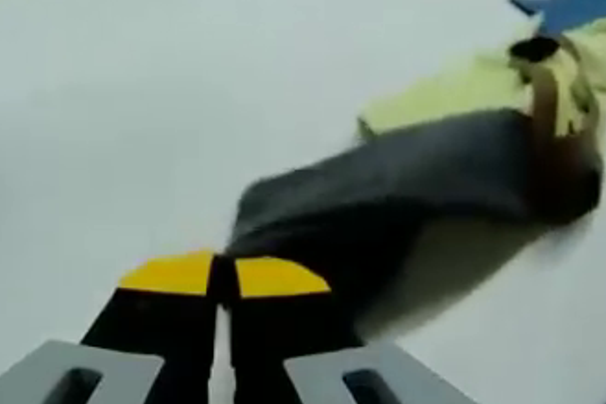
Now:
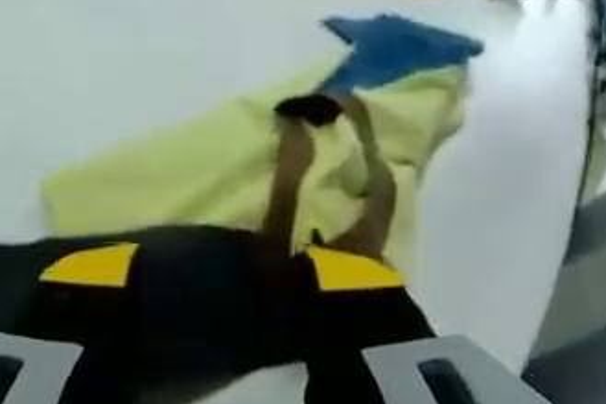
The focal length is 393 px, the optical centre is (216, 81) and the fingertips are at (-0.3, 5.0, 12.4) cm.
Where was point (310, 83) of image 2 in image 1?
[525, 34]
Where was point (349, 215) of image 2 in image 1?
[580, 121]
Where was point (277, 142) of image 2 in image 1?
[518, 73]
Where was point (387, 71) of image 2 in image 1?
[575, 19]
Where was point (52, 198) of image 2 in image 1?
[370, 118]
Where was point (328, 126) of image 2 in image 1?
[550, 59]
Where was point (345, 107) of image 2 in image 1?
[560, 43]
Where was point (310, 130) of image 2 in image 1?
[535, 64]
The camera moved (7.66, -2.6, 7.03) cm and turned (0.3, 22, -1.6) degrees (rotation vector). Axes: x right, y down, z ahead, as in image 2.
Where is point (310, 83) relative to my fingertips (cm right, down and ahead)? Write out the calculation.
Same point in image 1: (525, 34)
Lens distortion: too large to triangulate
Depth by eye ≈ 31.7 cm
Right of the camera ≈ 7.8 cm
Down from the camera ≈ 0.2 cm
Offset = (right, down, depth) − fingertips = (7.8, 0.2, 31.7) − (-0.3, 5.0, 12.4) = (8.1, -4.8, 19.3) cm
Between the fingers? no
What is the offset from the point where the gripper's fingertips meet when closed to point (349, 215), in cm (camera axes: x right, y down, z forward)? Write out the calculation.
Same point in image 1: (580, 121)
Lens distortion: too large to triangulate
Depth by eye ≈ 18.8 cm
Right of the camera ≈ 7.0 cm
Down from the camera ≈ 7.0 cm
Offset = (right, down, depth) − fingertips = (7.0, 7.0, 18.8) − (-0.3, 5.0, 12.4) = (7.3, 2.0, 6.4) cm
Between the fingers? no
